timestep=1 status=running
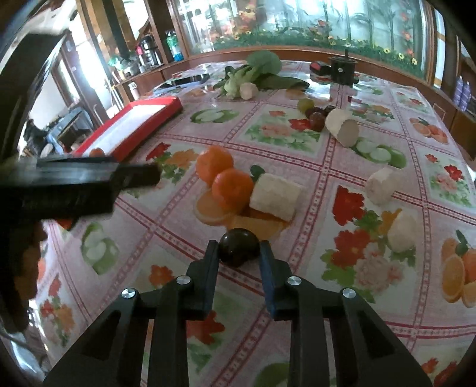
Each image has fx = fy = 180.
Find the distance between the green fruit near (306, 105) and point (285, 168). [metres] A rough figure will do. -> 0.12 metres
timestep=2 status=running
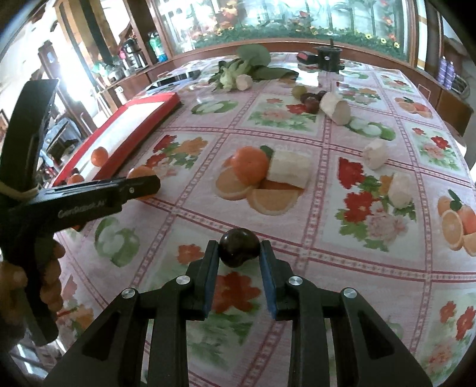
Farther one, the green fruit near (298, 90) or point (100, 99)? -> Point (100, 99)
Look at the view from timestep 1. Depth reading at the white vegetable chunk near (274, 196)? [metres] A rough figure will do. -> 0.13 metres
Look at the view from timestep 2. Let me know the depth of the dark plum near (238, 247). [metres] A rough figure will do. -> 0.11 metres
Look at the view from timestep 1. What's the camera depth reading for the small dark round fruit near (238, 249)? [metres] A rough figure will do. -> 0.11 metres
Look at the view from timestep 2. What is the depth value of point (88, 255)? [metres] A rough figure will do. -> 0.16 metres
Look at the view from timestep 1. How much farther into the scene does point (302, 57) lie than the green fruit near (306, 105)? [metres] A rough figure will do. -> 0.61 metres
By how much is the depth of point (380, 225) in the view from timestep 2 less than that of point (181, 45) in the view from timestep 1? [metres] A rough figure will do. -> 0.92 metres
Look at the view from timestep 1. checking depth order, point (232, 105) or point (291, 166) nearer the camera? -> Point (291, 166)
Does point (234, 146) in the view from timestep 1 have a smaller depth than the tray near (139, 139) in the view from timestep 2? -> Yes
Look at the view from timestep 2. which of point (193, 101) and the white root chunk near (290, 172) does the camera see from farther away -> Point (193, 101)
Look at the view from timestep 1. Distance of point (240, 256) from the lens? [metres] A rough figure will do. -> 0.11 metres
